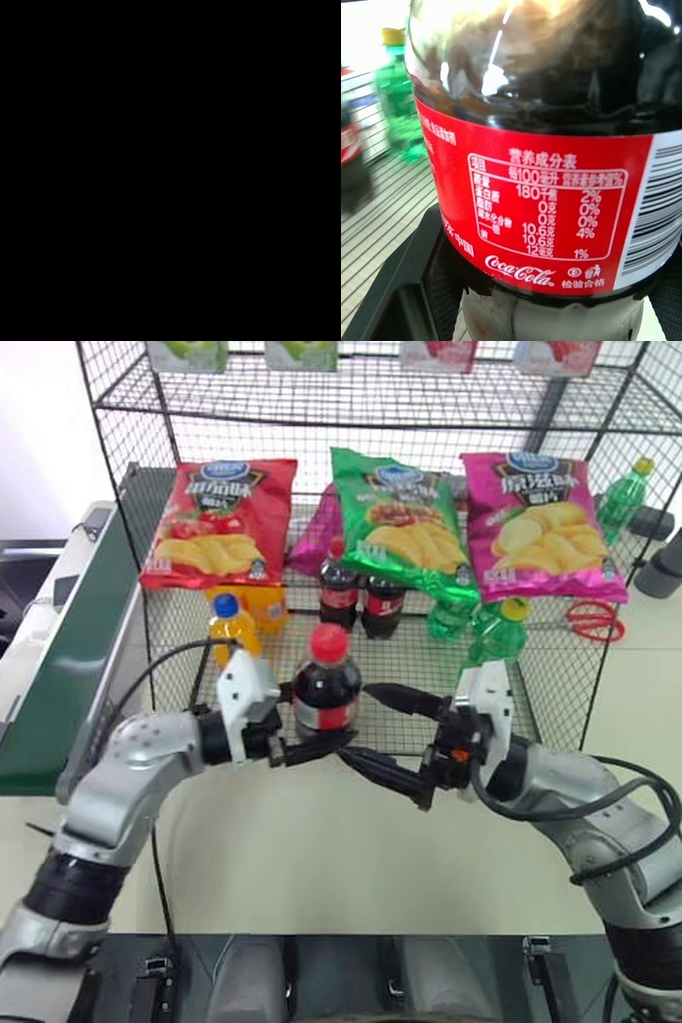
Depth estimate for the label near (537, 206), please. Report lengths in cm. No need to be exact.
I'd estimate 5 centimeters.
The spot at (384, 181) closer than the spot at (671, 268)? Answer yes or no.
no
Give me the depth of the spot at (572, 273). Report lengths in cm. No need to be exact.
Around 5 centimeters.
